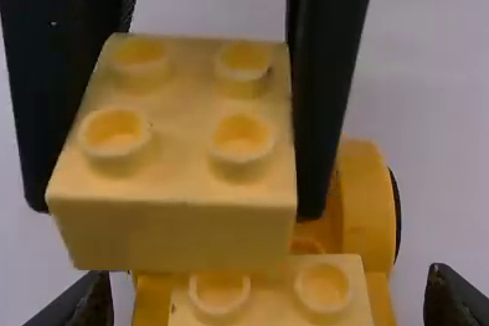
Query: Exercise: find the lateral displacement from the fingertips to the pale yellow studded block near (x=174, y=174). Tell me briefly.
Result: 0.013 m left, approximately.
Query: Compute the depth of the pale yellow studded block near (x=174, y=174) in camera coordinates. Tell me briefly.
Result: Roughly 0.064 m from the viewpoint.
